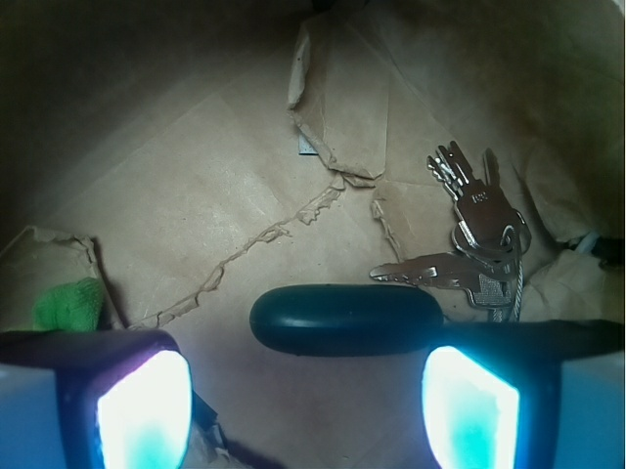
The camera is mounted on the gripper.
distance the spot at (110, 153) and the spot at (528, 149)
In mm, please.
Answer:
Looks like 177 mm.
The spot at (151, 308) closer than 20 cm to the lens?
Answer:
yes
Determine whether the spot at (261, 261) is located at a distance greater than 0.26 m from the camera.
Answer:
no
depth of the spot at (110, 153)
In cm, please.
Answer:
13 cm, roughly.
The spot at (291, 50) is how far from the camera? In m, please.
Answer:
It's about 0.14 m away.
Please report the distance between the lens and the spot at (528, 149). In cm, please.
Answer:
That's 13 cm.
